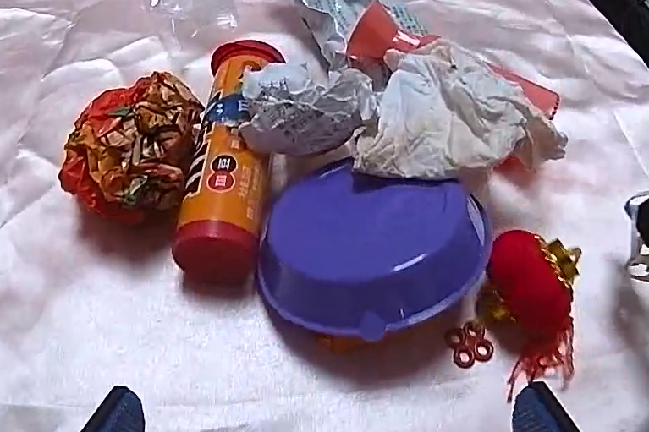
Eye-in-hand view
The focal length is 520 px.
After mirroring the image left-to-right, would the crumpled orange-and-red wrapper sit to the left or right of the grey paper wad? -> right
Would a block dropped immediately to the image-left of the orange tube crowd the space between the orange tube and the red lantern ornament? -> no
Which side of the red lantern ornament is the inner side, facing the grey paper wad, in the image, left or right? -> left
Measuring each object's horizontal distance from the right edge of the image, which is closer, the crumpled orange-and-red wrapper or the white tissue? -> the white tissue
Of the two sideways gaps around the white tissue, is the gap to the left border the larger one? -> yes
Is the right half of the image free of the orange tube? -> yes
